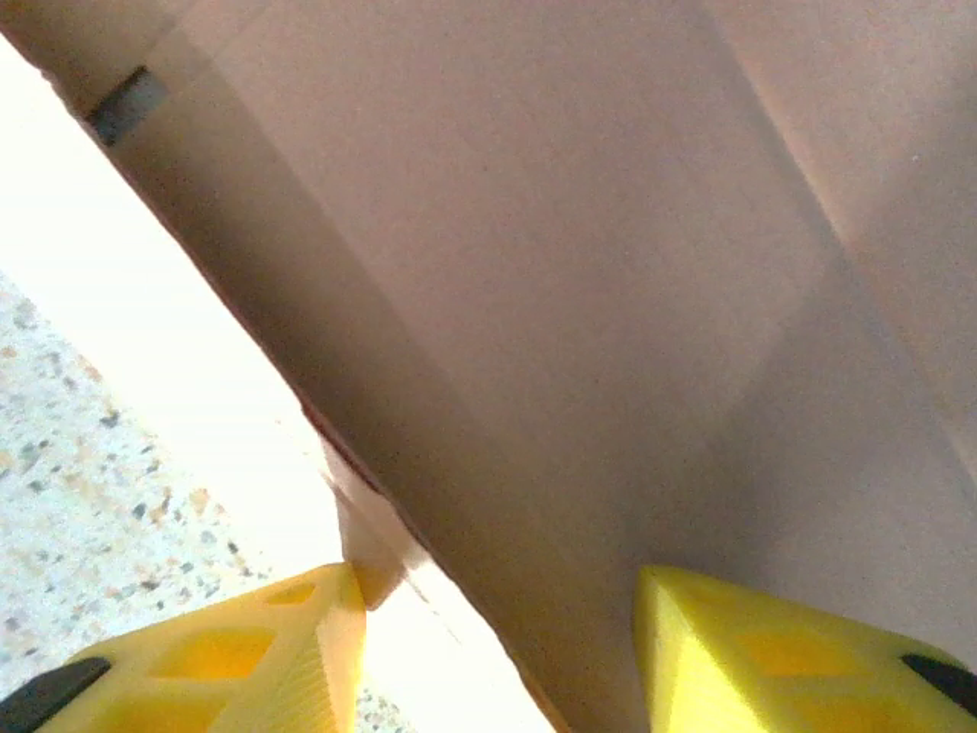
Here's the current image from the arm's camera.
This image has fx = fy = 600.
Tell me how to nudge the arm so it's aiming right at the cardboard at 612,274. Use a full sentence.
In its own frame, the gripper should go toward the cardboard at 612,274 by 1.6 centimetres to the right and 4.8 centimetres up.
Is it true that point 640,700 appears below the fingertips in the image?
Yes.
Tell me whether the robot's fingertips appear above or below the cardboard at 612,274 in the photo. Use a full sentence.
In the photo, the robot's fingertips are below the cardboard at 612,274.
